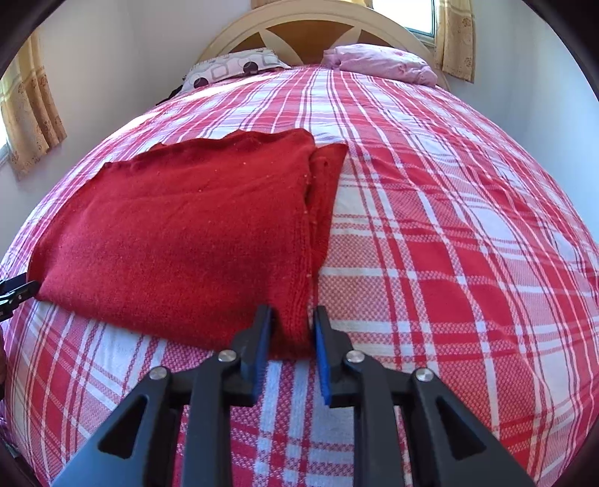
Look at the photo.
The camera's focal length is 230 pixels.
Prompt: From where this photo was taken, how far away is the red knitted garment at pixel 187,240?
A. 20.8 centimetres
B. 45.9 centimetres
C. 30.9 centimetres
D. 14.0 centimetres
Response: D

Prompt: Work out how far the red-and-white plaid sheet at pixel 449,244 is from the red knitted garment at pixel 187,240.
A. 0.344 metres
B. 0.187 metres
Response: B

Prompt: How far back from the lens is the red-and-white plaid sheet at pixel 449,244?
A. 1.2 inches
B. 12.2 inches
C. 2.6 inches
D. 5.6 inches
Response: D

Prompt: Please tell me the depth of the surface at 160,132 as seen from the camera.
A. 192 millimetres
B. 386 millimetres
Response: B

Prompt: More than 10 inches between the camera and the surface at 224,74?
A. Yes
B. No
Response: A

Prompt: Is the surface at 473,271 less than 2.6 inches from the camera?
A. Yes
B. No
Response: B

